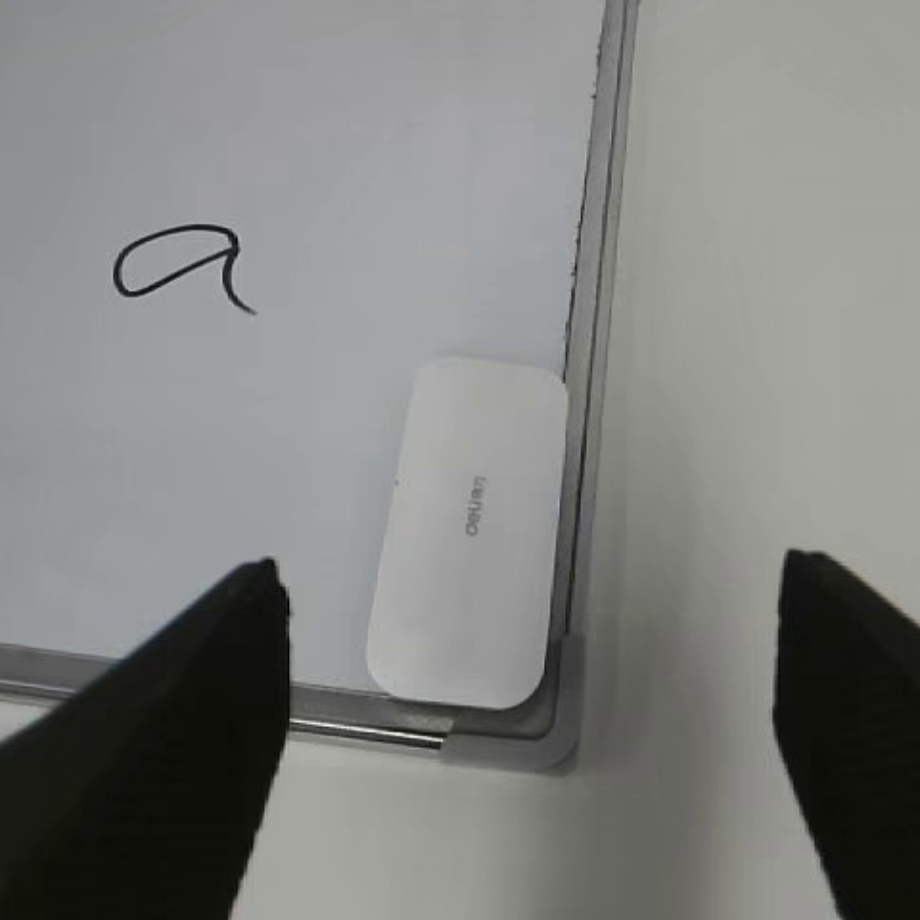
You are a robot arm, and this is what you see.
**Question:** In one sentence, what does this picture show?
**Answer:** It shows a white eraser resting on the corner of a framed whiteboard that has a black handwritten mark, seen between two dark gripper jaws.

**Question:** How far ahead along the tool axis is the blackboard near (307, 114) from the TCP? (in inches)
**Answer:** 14.7

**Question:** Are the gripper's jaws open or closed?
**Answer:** The jaws are open.

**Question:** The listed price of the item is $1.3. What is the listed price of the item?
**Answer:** $1.3

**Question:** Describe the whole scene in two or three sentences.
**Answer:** A whiteboard with a grey frame lies on a pale surface, with a black handwritten mark like the letter "a" on it. A white rounded eraser with a small printed logo rests at the board's corner. Two dark gripper jaws reach in from the lower left and lower right.

